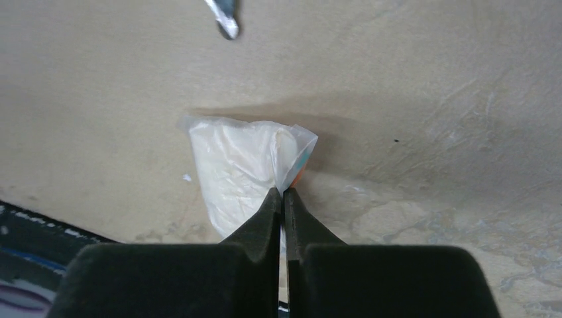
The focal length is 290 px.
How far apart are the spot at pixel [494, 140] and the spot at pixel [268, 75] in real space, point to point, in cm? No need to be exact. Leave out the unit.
11
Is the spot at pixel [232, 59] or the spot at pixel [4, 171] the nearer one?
spot at pixel [232, 59]
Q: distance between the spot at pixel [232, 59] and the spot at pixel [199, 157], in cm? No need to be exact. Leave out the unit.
6
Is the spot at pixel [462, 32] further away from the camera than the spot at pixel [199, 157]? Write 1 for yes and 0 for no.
0
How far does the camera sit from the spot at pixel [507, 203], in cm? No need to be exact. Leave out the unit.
15
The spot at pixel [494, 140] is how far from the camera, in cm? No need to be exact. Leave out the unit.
13
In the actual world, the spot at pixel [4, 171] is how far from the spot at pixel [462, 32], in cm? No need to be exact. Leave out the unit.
33
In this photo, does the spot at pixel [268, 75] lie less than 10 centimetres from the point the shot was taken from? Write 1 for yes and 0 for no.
0
